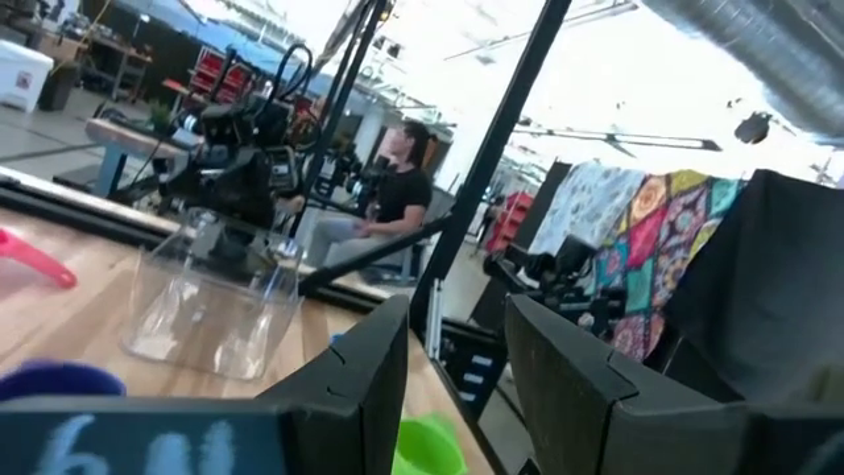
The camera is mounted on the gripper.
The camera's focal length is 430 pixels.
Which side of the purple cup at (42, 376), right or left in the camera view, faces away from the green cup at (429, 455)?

Left

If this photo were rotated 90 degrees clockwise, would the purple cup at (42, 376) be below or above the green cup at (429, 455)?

Above

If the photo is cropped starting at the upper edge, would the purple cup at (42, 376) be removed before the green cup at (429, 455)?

Yes

